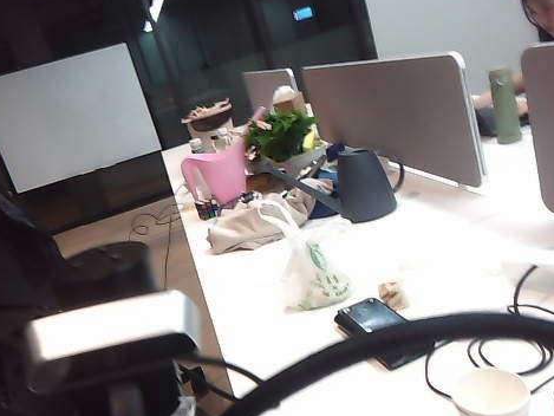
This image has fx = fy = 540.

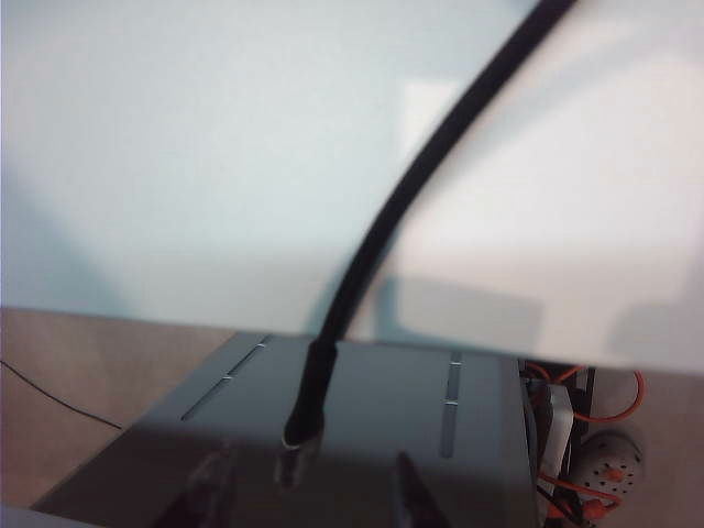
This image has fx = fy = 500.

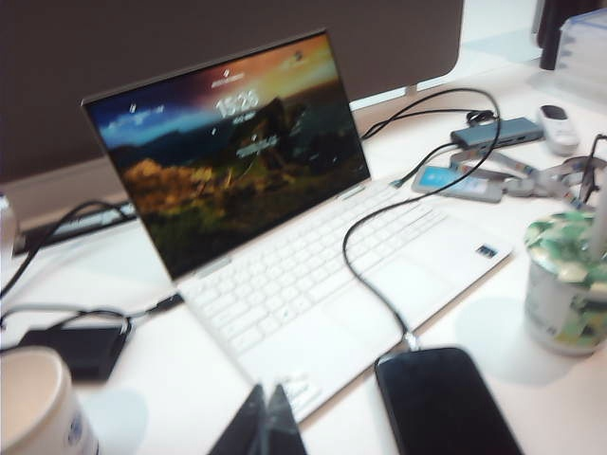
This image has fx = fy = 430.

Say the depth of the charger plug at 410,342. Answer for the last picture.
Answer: 0.36 m
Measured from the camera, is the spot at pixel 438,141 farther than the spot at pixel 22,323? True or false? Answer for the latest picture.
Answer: true
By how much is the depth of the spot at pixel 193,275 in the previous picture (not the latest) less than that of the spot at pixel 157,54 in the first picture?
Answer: 4.55 m
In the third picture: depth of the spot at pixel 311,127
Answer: 0.52 m
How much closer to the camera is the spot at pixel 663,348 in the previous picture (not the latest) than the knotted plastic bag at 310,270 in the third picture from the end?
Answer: 0.93 m
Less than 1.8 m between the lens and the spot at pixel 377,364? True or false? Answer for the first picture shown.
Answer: true
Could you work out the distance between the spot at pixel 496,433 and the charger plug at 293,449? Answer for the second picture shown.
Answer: 0.32 m
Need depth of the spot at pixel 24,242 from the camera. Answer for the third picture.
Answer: 0.55 m
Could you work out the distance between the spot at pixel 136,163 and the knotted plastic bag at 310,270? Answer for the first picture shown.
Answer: 4.09 m
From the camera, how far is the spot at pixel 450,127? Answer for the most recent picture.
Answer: 0.70 m
